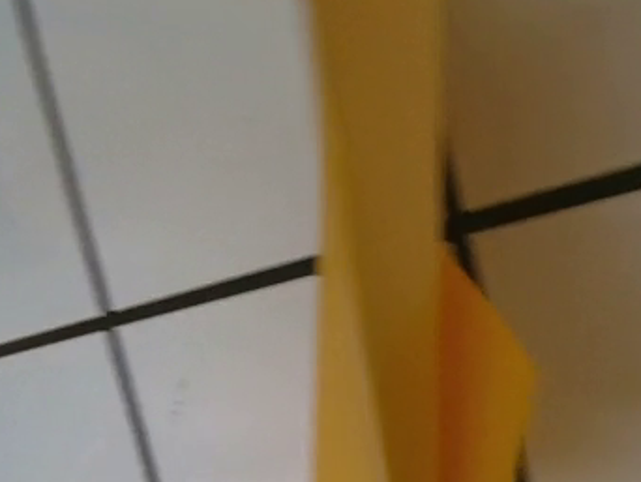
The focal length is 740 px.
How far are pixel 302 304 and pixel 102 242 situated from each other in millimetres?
61

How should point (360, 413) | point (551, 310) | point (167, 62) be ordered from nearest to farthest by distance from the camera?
point (551, 310) → point (360, 413) → point (167, 62)

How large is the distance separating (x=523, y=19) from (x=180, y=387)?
0.112 meters

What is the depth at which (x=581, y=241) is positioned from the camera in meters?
0.116

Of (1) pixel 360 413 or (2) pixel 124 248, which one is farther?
(2) pixel 124 248

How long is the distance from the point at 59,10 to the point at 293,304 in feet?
0.304

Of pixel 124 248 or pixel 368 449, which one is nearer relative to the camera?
pixel 368 449

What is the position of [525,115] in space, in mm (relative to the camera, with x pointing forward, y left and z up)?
(120, -33, 20)

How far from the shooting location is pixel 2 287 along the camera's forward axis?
21.5 cm

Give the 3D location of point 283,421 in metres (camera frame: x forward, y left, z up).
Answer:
(0.159, 0.008, -0.039)

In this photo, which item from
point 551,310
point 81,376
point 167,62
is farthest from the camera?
point 81,376

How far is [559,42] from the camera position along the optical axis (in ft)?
0.379

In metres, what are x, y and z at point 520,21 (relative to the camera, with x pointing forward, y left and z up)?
(0.119, -0.032, 0.035)

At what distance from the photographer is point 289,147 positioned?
150mm

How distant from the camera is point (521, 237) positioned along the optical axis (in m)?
0.122

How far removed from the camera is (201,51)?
16.1cm

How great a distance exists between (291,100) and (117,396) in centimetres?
9.2

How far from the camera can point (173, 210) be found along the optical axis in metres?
0.171

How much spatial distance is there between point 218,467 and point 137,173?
0.070m

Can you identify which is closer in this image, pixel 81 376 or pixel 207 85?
pixel 207 85

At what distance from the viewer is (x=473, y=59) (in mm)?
124

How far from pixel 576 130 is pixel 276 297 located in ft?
0.231

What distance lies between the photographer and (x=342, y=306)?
0.145 metres
